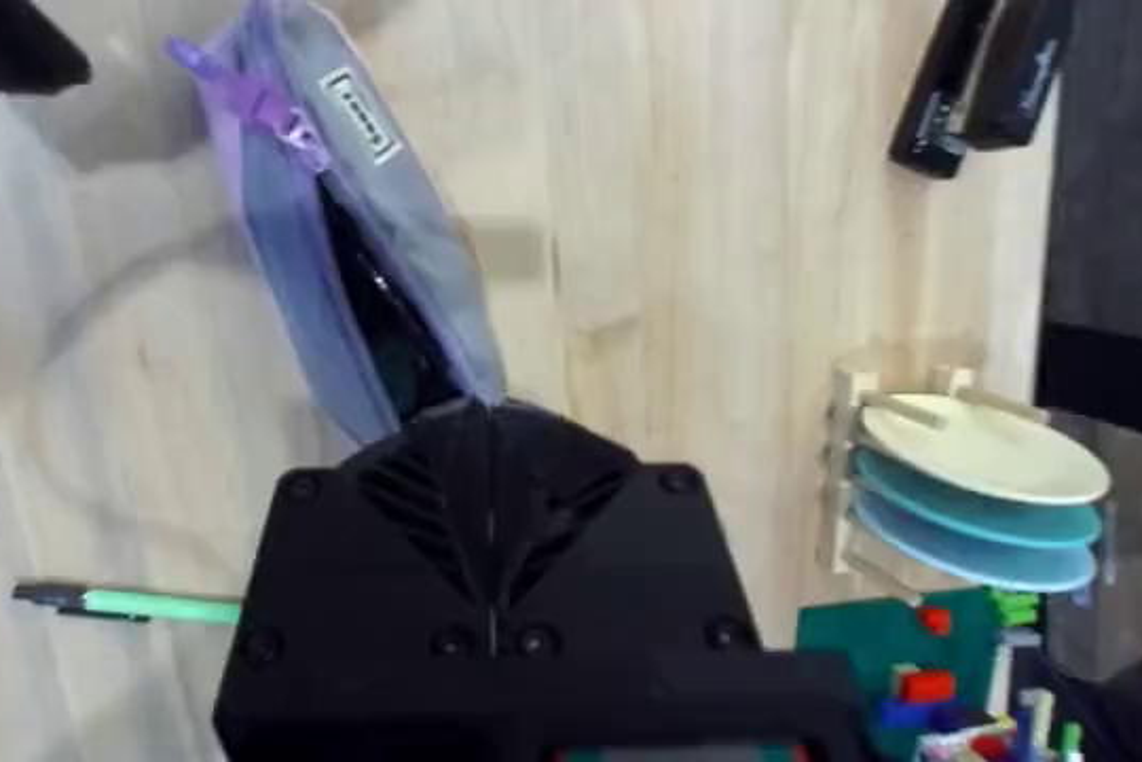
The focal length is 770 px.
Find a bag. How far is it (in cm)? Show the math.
Pixel: (364, 261)
Edges: (259, 251), (428, 178)
Apparent span = √((428 − 259)² + (251 − 178)²) = 184 px
Physical span ≈ 7.8 cm
Depth = focal length × physical span ÷ apparent span = 770 × 7.8 ÷ 184 = 32.6 cm
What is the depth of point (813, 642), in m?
0.502
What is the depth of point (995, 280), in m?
0.477
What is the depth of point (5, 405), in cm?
36.3
